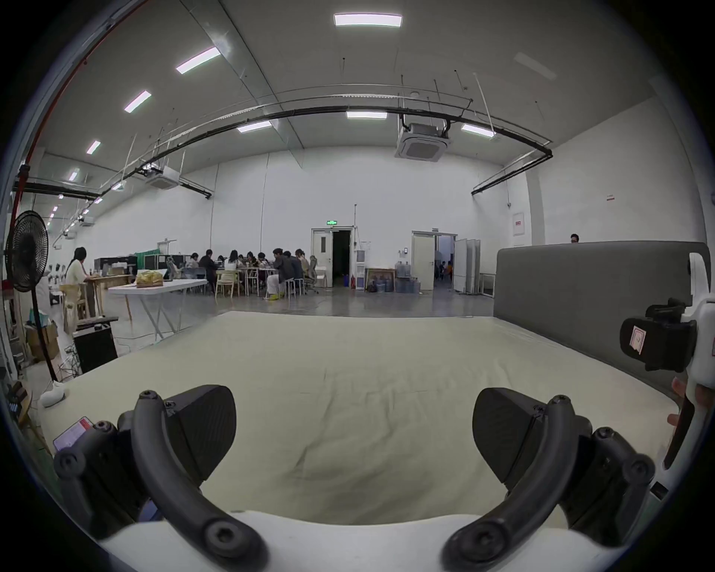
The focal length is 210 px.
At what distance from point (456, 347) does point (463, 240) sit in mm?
6704

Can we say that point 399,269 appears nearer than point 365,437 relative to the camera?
No

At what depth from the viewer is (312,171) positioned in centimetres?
704.2

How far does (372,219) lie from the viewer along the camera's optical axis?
7262mm

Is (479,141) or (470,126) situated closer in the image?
(470,126)

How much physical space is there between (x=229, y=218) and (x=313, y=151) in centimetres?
422.1

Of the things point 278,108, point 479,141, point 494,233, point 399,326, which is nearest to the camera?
point 399,326

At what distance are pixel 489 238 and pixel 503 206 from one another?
166.3 centimetres

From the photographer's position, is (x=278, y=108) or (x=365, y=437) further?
(x=278, y=108)

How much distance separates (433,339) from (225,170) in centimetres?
988.5

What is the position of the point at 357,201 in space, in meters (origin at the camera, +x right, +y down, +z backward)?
(-0.010, -3.077, -7.189)

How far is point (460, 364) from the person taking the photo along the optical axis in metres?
0.684

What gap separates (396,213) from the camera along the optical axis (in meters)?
7.236

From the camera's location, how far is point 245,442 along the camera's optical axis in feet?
1.018

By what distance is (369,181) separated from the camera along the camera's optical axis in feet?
23.293

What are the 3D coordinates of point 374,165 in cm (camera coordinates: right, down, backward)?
(64.0, -453.2, -701.8)

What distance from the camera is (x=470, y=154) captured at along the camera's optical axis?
21.708 feet

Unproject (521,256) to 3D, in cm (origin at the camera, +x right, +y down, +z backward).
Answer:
(103.7, -19.7, -107.1)

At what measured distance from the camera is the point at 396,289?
6811 millimetres

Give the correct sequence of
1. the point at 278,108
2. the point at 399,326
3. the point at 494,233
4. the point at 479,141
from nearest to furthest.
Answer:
the point at 399,326
the point at 278,108
the point at 479,141
the point at 494,233

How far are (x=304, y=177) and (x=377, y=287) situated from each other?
4877 millimetres

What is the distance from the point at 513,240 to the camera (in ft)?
22.841

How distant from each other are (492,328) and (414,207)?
6.989 meters
